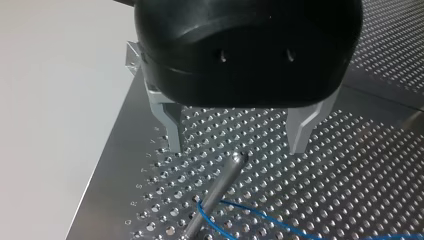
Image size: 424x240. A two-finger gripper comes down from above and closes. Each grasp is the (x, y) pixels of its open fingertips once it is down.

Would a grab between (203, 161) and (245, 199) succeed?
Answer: Yes

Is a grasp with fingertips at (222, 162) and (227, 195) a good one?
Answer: Yes

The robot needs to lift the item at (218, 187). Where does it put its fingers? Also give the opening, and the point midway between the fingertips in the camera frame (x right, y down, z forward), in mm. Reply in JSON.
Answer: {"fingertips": [[203, 184], [249, 187]], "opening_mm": 34, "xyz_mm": [8, 39, 212]}

